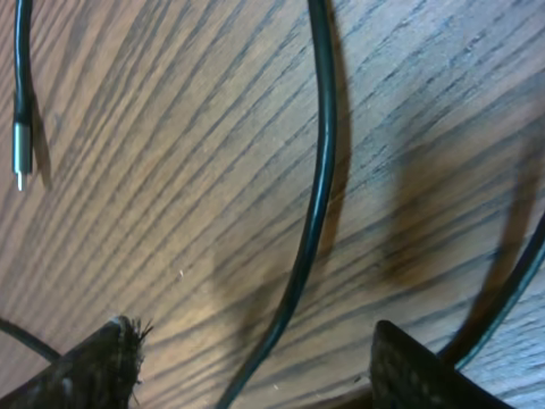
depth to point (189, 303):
15cm
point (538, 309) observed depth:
10cm
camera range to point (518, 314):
10cm
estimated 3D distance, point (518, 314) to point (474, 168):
4cm
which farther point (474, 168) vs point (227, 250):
point (227, 250)
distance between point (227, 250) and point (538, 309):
10cm
